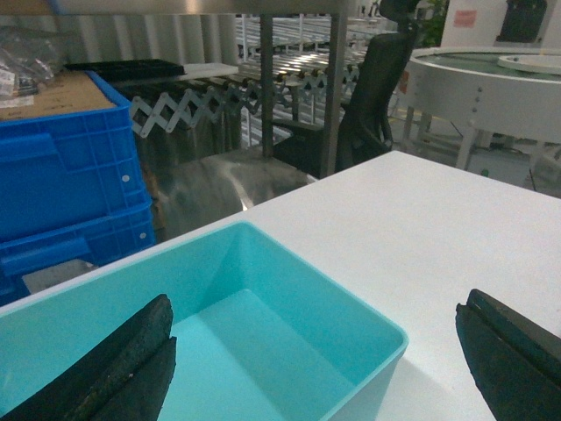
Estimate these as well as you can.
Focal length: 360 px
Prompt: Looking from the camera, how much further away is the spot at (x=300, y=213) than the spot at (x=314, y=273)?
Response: 31.2 cm

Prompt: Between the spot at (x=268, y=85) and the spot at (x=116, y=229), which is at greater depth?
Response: the spot at (x=268, y=85)

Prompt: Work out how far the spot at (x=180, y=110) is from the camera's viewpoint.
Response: 147.7 cm

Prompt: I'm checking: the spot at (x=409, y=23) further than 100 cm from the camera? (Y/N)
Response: Y

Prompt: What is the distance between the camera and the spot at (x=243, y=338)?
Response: 39.6 cm

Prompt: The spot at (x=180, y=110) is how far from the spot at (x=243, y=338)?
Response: 129.7 cm

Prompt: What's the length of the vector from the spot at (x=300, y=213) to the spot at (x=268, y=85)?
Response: 93.4 cm

